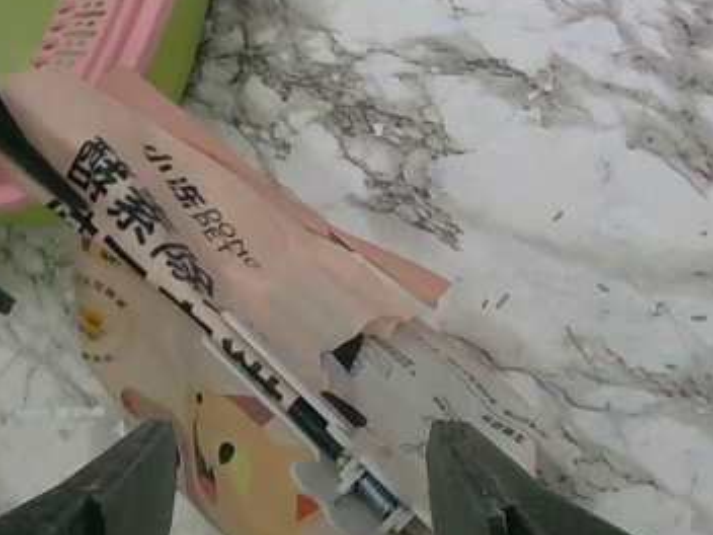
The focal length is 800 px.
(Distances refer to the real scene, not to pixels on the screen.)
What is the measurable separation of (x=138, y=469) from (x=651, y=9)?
1.357 feet

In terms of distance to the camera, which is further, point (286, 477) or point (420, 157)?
point (420, 157)

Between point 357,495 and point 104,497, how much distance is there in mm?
156

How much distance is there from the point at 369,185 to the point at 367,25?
0.366 feet

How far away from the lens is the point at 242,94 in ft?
1.663

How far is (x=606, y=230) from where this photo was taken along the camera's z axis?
399 mm

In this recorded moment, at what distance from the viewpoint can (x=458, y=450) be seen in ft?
0.403

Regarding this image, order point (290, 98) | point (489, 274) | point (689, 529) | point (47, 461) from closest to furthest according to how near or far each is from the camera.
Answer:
point (689, 529)
point (489, 274)
point (47, 461)
point (290, 98)

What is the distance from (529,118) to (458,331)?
0.125 metres

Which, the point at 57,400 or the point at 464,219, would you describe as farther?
the point at 57,400

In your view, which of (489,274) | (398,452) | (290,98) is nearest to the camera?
(398,452)

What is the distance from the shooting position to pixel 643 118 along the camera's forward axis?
0.417 metres

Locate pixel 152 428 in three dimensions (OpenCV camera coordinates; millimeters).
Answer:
(-35, 28, 134)

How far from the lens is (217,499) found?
0.979 feet

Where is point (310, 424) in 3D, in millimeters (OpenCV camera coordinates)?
(-14, 49, 245)

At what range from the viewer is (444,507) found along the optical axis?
12.8 centimetres

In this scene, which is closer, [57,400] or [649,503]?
[649,503]

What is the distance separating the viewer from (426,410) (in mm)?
280

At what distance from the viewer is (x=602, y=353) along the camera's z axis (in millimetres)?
374

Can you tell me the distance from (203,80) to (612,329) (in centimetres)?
30.2

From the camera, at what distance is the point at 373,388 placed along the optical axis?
0.275 m

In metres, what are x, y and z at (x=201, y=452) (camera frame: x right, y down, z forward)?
(-0.059, 0.071, 0.299)

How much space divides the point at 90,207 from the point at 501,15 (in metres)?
0.290
